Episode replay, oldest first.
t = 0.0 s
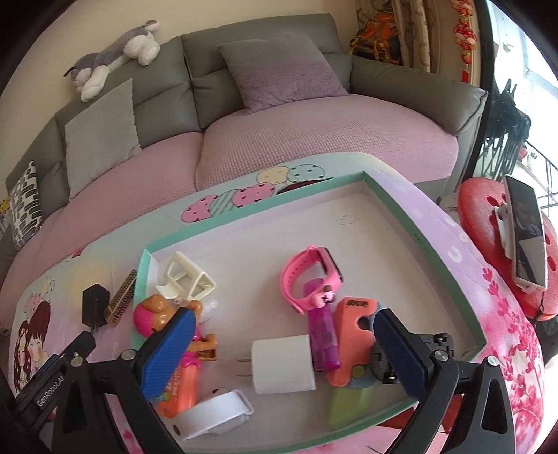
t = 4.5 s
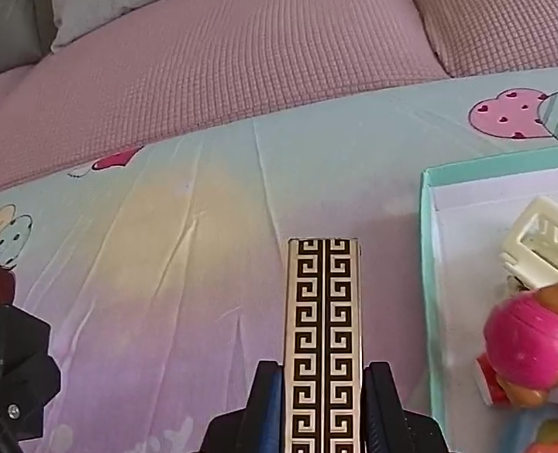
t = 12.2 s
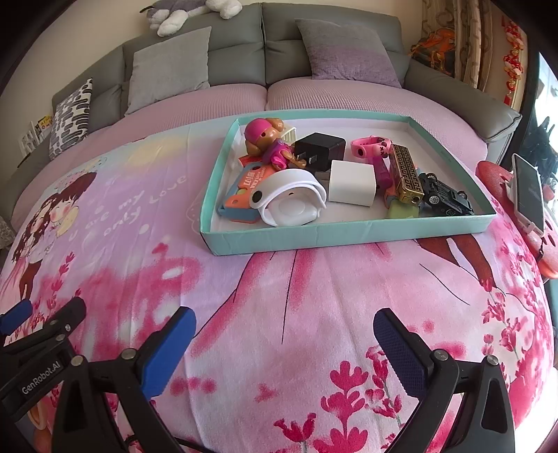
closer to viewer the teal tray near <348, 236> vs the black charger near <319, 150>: the teal tray
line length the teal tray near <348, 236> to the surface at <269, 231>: 6.0 centimetres
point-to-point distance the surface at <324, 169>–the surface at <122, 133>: 67.4 centimetres
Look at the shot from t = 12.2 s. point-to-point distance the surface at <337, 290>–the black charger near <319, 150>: 13.1 centimetres
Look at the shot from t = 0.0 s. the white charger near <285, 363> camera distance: 13.1 centimetres
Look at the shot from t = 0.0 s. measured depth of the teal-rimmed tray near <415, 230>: 18.0 centimetres
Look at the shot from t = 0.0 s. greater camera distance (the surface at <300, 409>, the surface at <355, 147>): the surface at <355, 147>
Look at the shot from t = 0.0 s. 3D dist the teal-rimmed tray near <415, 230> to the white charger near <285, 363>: 16.6 centimetres
